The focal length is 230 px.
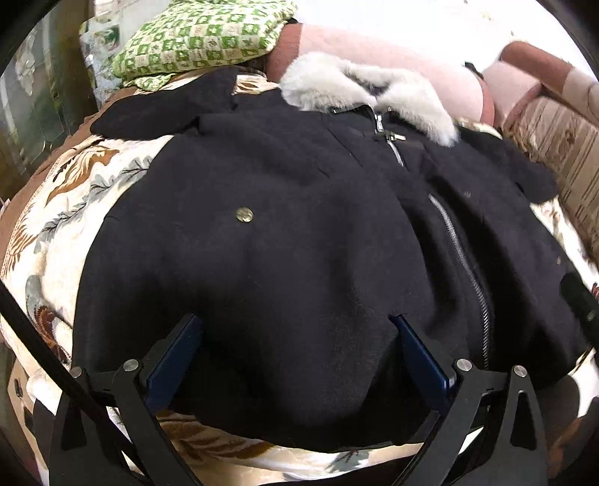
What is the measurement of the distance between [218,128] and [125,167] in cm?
12.6

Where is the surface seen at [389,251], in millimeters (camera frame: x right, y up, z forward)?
(50, -1, 120)

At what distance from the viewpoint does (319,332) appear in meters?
0.10

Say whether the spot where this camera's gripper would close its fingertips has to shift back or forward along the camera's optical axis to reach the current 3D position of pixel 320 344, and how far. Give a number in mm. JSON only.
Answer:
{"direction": "back", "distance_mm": 37}

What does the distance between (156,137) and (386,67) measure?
606 mm

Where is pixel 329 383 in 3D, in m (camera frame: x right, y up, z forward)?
(0.013, -0.056, 0.084)

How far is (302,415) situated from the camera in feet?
0.26

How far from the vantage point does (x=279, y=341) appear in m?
0.09

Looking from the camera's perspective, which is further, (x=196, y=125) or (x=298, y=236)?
(x=196, y=125)

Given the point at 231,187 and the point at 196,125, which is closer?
the point at 231,187

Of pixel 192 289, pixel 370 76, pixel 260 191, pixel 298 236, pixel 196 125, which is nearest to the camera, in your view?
pixel 192 289

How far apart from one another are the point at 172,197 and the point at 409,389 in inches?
6.99

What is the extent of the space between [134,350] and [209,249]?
70 mm

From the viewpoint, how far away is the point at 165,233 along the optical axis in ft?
0.40

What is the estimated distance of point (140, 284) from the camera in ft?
0.34

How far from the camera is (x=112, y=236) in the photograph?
0.362 feet

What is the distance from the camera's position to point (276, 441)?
8.4 cm

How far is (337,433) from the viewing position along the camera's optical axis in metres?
0.08

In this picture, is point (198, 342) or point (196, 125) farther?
point (196, 125)

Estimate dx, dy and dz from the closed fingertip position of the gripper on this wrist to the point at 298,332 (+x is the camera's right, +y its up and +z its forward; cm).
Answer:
(0.0, -0.1, -3.4)

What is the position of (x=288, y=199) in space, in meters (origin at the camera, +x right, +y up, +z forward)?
(-0.006, 0.032, 0.143)

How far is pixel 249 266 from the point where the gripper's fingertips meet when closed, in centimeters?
3.9

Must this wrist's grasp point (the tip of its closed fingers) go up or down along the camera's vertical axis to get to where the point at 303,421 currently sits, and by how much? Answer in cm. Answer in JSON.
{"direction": "down", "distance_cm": 3.9}

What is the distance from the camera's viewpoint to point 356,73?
388 millimetres

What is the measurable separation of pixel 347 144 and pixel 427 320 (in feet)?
0.71

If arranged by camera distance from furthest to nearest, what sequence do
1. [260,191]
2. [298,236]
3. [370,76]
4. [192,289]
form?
[370,76] → [260,191] → [298,236] → [192,289]

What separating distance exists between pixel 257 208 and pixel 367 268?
0.07 meters
